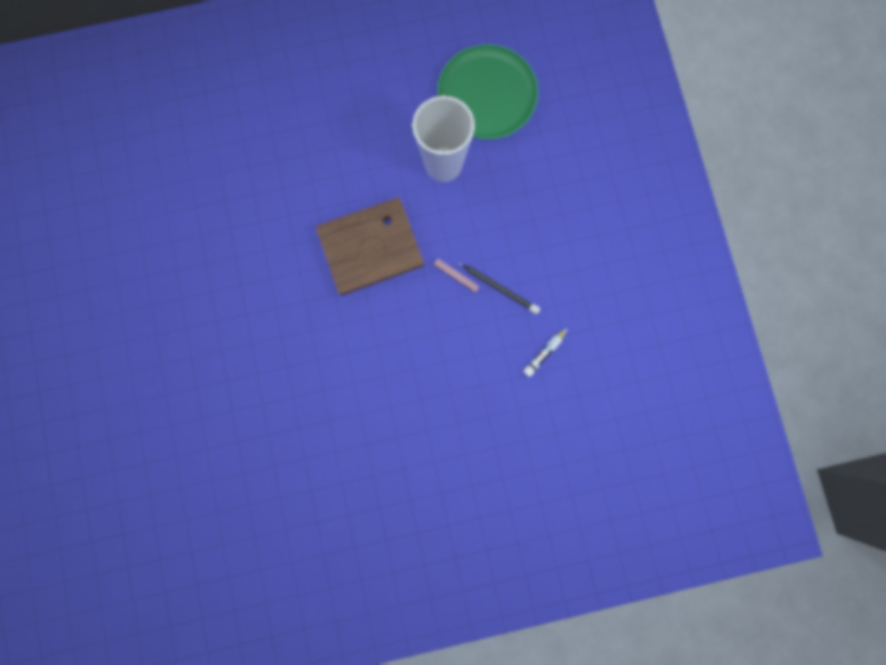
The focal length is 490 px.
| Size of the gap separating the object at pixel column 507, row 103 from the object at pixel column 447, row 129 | 23mm |
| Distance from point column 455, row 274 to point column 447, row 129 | 203mm |
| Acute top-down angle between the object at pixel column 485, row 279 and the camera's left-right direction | 32 degrees |
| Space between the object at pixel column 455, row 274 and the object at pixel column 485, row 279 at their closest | 9mm |
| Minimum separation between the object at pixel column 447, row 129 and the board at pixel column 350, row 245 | 56mm |
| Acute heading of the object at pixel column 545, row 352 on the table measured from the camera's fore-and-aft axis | 43 degrees |
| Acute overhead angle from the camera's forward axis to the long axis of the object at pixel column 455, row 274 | 55 degrees |
